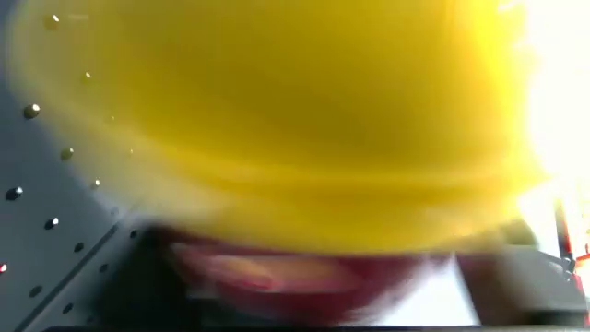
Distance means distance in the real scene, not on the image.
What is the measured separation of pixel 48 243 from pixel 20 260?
12 mm

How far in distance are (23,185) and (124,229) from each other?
6.6cm

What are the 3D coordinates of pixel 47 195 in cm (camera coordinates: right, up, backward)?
(-11.5, -1.2, -14.0)

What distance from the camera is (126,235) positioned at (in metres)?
0.190

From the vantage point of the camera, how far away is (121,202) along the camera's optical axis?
0.594ft

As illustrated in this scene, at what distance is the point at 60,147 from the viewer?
0.459 ft

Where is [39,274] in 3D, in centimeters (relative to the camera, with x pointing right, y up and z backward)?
(-12.5, -5.1, -14.8)

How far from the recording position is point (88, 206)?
16.2 centimetres

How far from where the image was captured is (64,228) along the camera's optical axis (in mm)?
153

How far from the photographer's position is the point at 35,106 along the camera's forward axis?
126mm

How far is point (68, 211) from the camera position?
0.153 meters

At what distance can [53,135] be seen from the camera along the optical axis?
0.445 feet

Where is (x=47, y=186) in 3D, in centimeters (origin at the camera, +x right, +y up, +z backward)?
(-11.4, -0.8, -13.9)

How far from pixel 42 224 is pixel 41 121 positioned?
1.95 inches

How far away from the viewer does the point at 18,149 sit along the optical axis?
4.88 inches
